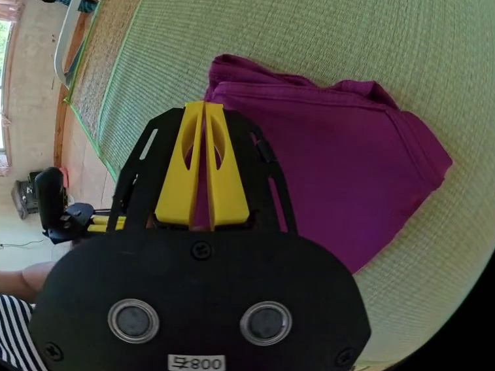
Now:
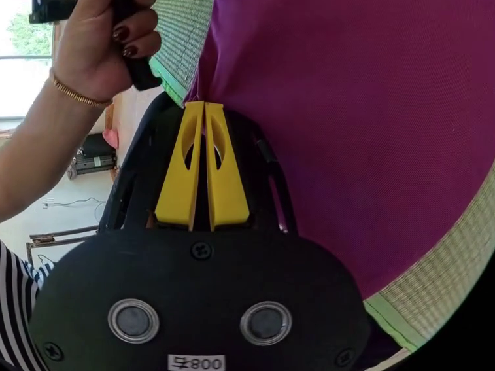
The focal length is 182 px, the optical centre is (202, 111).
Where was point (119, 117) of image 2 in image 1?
[69, 156]
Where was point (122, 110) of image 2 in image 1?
[71, 150]
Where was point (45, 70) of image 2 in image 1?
out of view
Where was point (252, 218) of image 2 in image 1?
on the gripper
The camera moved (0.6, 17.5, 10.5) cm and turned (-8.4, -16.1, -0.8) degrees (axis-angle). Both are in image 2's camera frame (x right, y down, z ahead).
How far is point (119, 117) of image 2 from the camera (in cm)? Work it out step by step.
Match in image 1: (69, 156)
Lens distortion: too large to triangulate
Depth by eye ≈ 265.3 cm
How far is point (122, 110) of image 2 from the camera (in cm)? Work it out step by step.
Match in image 1: (71, 150)
Lens distortion: too large to triangulate
Depth by eye ≈ 252.6 cm
